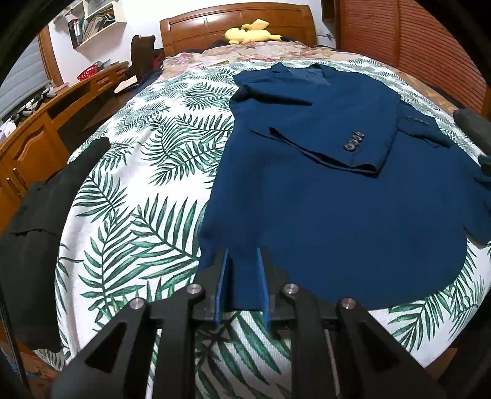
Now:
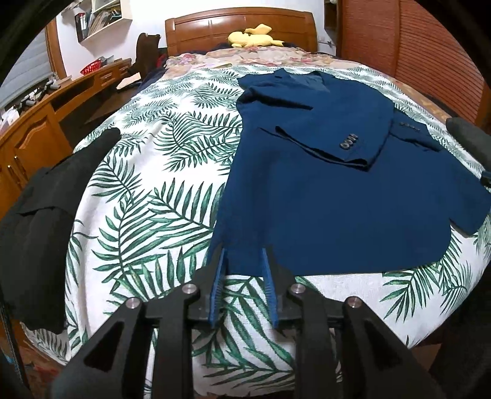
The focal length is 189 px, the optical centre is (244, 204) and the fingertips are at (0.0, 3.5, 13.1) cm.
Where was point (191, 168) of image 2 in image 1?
[177, 180]
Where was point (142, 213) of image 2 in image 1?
[125, 235]
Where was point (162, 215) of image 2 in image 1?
[144, 238]
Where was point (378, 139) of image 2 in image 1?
[384, 137]
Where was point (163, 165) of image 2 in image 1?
[150, 177]
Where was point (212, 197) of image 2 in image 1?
[195, 218]
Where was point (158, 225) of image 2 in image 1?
[140, 250]
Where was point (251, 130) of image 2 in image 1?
[243, 132]
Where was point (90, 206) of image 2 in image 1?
[75, 227]
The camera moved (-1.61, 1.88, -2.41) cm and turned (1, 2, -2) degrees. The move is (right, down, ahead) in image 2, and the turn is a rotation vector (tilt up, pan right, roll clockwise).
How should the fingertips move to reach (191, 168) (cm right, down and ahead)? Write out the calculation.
Match in image 1: (177, 180)
Lens distortion: small
Corrected for the turn = (177, 180) rotated by (-1, -2, 2) degrees = (170, 181)
Shift in x = 170 - 191 = -21 px
Pixels from centre = 170 - 244 = -74 px
Depth = (focal length * move right - pixels from centre * move ahead) / shift = (189 * (-1.61) - (-74) * (-2.41)) / (-21) = (-304.29 - 178.34) / (-21) = -482.63 / (-21) = 23.0 cm
Right of the camera: about -6.7 cm
Down from the camera: about -4.5 cm
From the fingertips = (right, down, depth) - fingertips = (-6.7, -4.5, 23.0) - (0.0, 3.5, 13.1) = (-6.7, -8.0, 9.9) cm
Would the fingertips close on that exact spot? no
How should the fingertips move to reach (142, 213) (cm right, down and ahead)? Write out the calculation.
Match in image 1: (125, 235)
Lens distortion: too large to triangulate
Depth: about 17.0 cm
Right of the camera: about -10.2 cm
Down from the camera: about 0.9 cm
From the fingertips = (right, down, depth) - fingertips = (-10.2, 0.9, 17.0) - (0.0, 3.5, 13.1) = (-10.2, -2.6, 3.9) cm
Would the fingertips close on that exact spot? no
